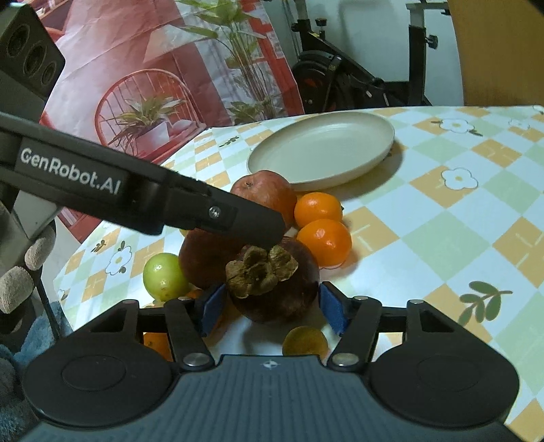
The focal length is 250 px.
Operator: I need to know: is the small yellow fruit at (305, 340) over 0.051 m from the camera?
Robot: Yes
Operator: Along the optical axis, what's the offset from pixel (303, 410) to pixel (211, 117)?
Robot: ~0.904 m
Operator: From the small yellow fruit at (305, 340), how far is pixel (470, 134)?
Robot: ~0.321 m
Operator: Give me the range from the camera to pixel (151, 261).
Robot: ~0.196 m
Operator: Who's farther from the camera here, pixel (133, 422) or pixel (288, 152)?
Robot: Pixel (288, 152)
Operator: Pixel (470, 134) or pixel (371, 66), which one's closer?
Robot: Pixel (470, 134)
